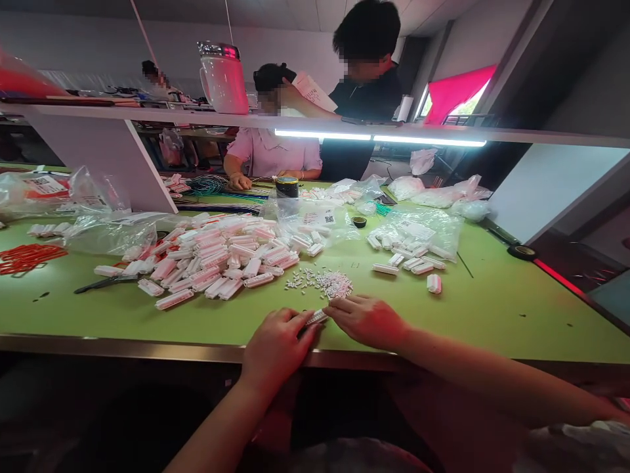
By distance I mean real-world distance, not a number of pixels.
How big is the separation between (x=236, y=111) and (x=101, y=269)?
53.7 cm

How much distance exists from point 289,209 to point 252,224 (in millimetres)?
119

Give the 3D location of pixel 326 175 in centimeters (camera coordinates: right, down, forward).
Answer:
(6.5, -44.7, 117.0)

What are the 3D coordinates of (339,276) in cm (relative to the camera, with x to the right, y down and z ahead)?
(5.3, 11.4, 46.0)

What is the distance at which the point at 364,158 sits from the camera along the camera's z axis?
1174 mm

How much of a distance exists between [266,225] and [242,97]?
1.282 feet

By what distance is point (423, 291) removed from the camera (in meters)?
0.436

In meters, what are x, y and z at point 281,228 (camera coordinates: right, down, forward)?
(-0.086, -0.026, 0.564)

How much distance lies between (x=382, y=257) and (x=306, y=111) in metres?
0.838

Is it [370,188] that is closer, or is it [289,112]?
[370,188]

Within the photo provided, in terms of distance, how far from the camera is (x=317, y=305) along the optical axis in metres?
0.401

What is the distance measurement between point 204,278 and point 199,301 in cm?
5.5

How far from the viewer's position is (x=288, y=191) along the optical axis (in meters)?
0.606

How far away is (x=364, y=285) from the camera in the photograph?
1.469 feet

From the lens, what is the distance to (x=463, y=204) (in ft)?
2.395

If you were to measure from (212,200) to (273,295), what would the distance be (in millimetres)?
553

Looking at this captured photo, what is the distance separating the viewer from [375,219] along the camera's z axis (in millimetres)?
705

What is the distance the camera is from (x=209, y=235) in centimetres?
46.1

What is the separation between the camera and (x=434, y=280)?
1.474ft
